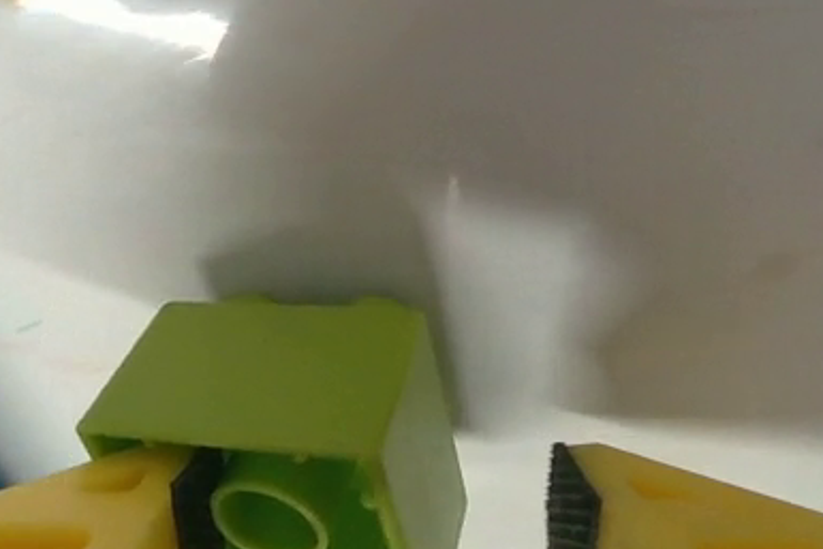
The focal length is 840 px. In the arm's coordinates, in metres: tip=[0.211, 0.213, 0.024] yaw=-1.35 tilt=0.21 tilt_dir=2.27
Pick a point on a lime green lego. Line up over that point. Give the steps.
Lime green lego: pixel (340, 498)
Where the gripper would land: (388, 479)
Error right in the picture ≈ -0.004 m
Error up in the picture ≈ 0.003 m
Picture right, in the arm's axes = (cos(yaw), sin(yaw)) = (cos(-1.35), sin(-1.35)) = (0.219, -0.976)
Picture up, in the arm's axes = (-sin(yaw), cos(yaw)) = (0.976, 0.219)
Move = error right × picture right + error up × picture up = -0.004 × (0.219, -0.976) + 0.003 × (0.976, 0.219) = (0.002, 0.005) m
Goal = tip + move = (0.211, 0.213) + (0.002, 0.005) = (0.213, 0.218) m
Length of the move = √(0.002² + 0.005²) = 0.005 m
Lined up before the move (within 0.02 m)? 0.005 < 0.02, so yes
